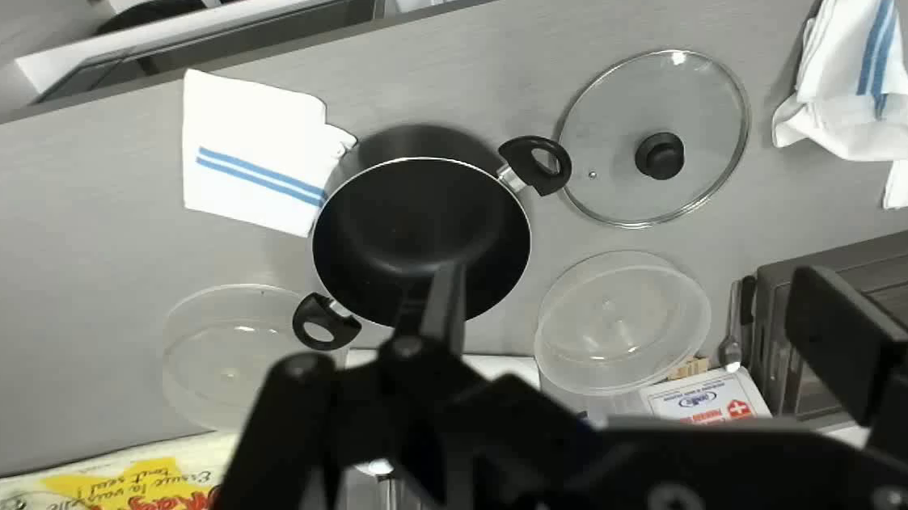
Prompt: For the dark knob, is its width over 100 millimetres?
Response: no

